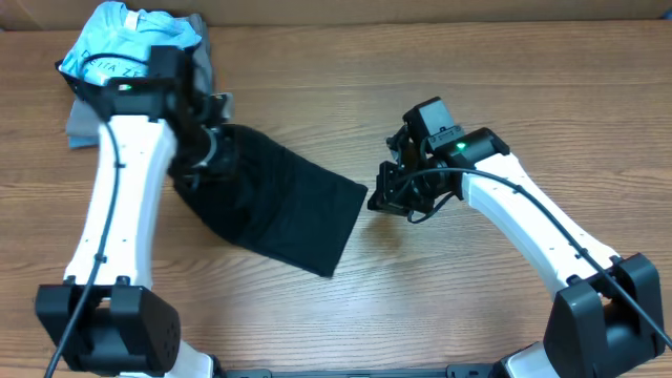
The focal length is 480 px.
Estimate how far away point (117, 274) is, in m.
0.42
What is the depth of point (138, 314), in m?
0.40
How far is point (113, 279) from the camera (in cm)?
41.5
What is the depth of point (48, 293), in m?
0.41
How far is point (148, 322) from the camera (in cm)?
42.5
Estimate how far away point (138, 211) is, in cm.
45.5
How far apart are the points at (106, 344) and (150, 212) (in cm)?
13.0
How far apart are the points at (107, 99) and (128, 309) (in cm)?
22.8
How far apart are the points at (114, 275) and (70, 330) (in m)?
0.06
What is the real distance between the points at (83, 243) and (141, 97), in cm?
16.3
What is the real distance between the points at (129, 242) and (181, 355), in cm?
21.2
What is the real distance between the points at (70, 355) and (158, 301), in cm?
9.0
